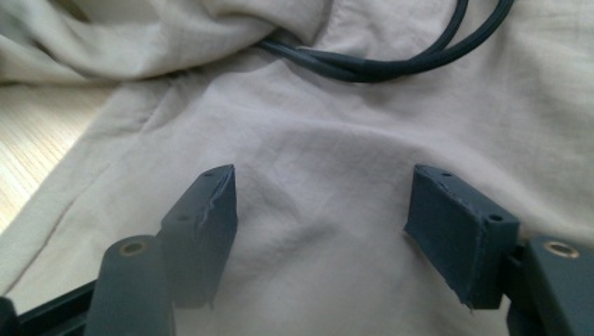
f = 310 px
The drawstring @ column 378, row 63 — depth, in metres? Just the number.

0.123

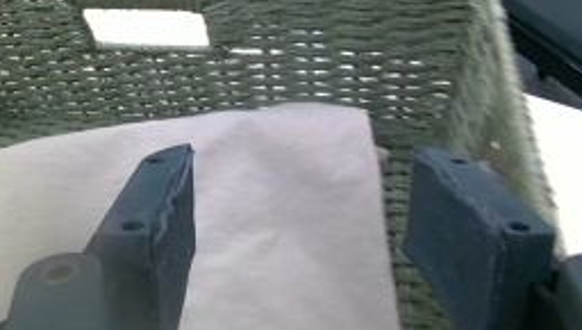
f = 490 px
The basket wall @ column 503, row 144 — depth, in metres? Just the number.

0.187

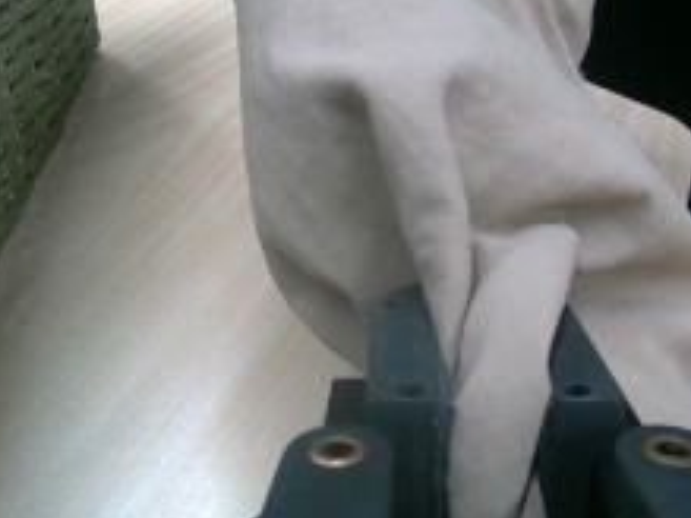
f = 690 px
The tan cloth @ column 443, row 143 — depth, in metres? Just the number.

0.096

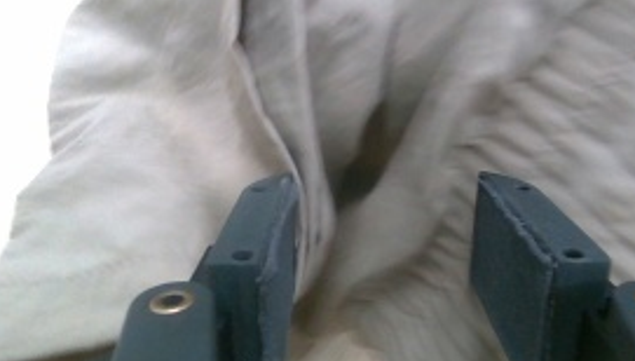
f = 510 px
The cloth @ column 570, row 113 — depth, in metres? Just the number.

0.099

